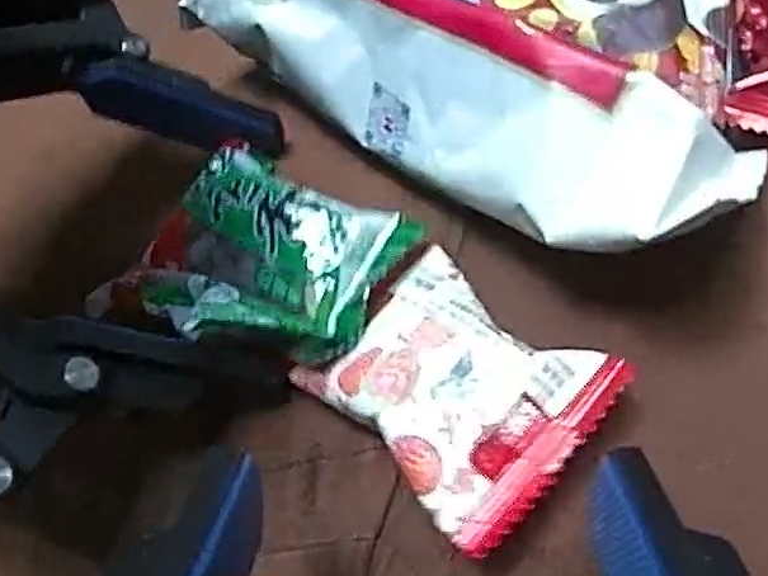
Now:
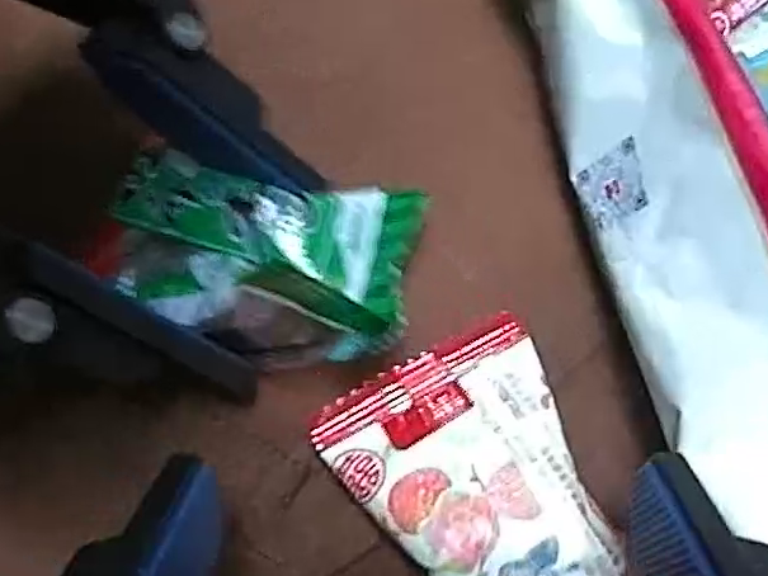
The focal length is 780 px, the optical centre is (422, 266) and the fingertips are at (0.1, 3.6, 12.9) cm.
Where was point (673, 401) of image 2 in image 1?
[518, 204]
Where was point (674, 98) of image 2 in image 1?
[378, 32]
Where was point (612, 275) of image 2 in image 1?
[430, 179]
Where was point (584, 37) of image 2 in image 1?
[303, 49]
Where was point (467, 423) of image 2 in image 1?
[392, 309]
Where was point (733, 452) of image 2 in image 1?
[572, 196]
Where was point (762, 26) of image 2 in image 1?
out of view
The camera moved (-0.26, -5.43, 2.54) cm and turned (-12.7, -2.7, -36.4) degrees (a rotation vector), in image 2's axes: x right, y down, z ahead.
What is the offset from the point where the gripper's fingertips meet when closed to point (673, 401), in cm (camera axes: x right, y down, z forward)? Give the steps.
In image 1: (518, 204)
Lens distortion: small
Corrected for the turn = (518, 204) rotated by (12.7, 2.7, 36.4) degrees = (630, 120)
Shift in y = 120 - 401 = -281 px
Pixels from centre = 120 - 266 = -146 px
Depth = (focal length * move down - pixels from centre * move ahead) / shift = (780 * (-5.43) - (-146) * 2.54) / (-281) = (-4235.4 - (-370.84)) / (-281) = -3864.56 / (-281) = 13.8 cm
Right of the camera ~ 4.6 cm
Down from the camera ~ 2.5 cm
Offset = (right, down, depth) - fingertips = (4.6, 2.5, 13.8) - (0.1, 3.6, 12.9) = (4.5, -1.1, 0.9) cm
Would closing now pinch that exact spot? maybe
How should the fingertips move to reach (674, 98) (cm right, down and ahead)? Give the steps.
In image 1: (378, 32)
Lens distortion: large, but it mostly cancels out here
Corrected for the turn = (378, 32) rotated by (12.7, 2.7, 36.4) degrees = (629, -128)
Shift in y = -128 - 98 = -226 px
Pixels from centre = -128 - 266 = -394 px
Depth = (focal length * move down - pixels from centre * move ahead) / shift = (780 * (-5.43) - (-394) * 2.54) / (-226) = (-4235.4 - (-1000.76)) / (-226) = -3234.64 / (-226) = 14.3 cm
Right of the camera ~ 4.9 cm
Down from the camera ~ -3.3 cm
Offset = (right, down, depth) - fingertips = (4.9, -3.3, 14.3) - (0.1, 3.6, 12.9) = (4.8, -6.9, 1.4) cm
Would closing now pinch that exact spot? no
